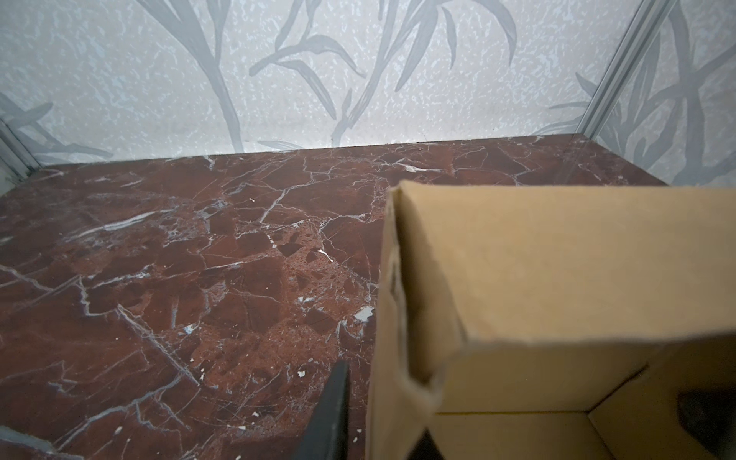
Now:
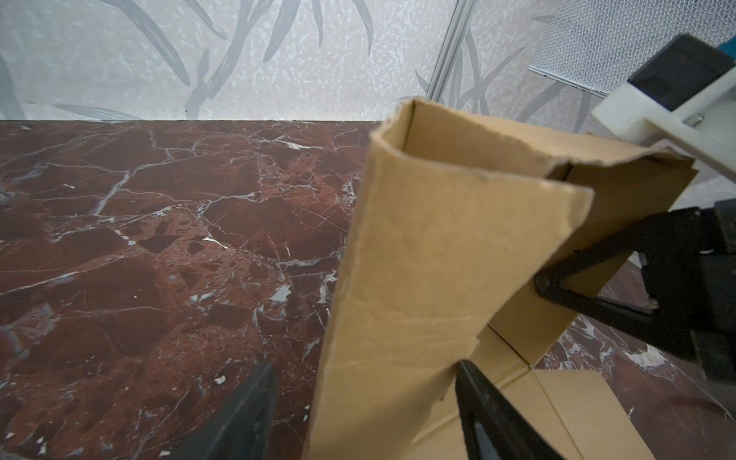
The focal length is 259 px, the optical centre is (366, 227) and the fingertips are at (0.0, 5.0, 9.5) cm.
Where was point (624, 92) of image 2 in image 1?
out of view
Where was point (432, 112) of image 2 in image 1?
[408, 205]
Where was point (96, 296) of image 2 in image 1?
[247, 281]
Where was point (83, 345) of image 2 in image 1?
[234, 314]
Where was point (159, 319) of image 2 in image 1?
[276, 309]
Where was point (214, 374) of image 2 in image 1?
[298, 367]
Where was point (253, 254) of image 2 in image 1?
[350, 271]
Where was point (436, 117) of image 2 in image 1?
[410, 212]
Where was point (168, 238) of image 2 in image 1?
[296, 246]
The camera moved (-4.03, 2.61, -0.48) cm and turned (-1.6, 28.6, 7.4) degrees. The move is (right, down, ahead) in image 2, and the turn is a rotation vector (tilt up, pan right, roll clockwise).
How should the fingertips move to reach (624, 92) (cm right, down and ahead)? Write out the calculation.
Match in image 1: out of view, so can't triangulate
Depth ≈ 14.5 cm
Right of the camera ≈ 14.5 cm
Down from the camera ≈ -7.2 cm
From the fingertips = (right, down, depth) − fingertips = (14.5, -7.2, 14.5) − (0.0, 5.0, 9.5) = (14.5, -12.2, 5.0) cm
Between the fingers? no
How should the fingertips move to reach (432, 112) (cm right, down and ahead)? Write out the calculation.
Match in image 1: (408, 205)
Lens distortion: small
Corrected for the turn = (408, 205) rotated by (1.6, -28.6, -7.4) degrees = (271, 200)
Shift in x = 271 − 432 = -161 px
Pixels from centre = 271 − 366 = -95 px
Depth = (focal length × move right − pixels from centre × move ahead) ÷ shift = (259 × (-4.03) − (-95) × (-0.48)) ÷ (-161) = (-1043.77 − 45.6) ÷ (-161) = -1089.37 ÷ (-161) = 6.8 cm
Right of the camera ≈ 1.7 cm
Down from the camera ≈ -2.8 cm
From the fingertips = (right, down, depth) − fingertips = (1.7, -2.8, 6.8) − (0.0, 5.0, 9.5) = (1.7, -7.8, -2.7) cm
Between the fingers? no
